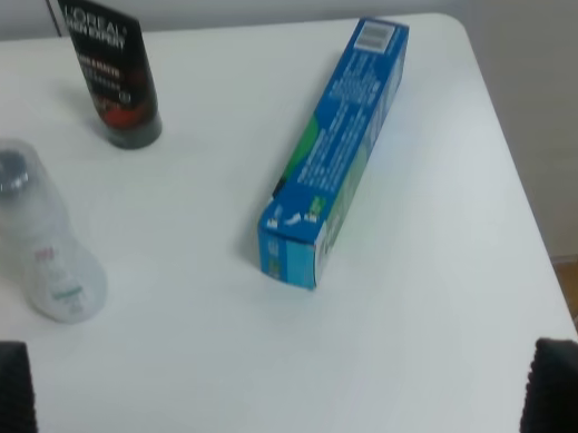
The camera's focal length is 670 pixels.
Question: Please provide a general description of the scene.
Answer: A few packaged items rest on a white tabletop, including a long blue box, a dark container with a reddish base, and a translucent bottle at the left. Black gripper parts are visible at the lower left and lower right edges of the image.

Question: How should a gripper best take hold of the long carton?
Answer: It should close gently across the carton's narrow width near the middle of its length, so that the carton stays balanced and is not crushed.

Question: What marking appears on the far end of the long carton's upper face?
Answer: A barcode on a pale background is printed there.

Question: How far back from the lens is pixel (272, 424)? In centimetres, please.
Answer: About 41.6cm

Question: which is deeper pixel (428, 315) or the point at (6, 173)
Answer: Pixel (428, 315)

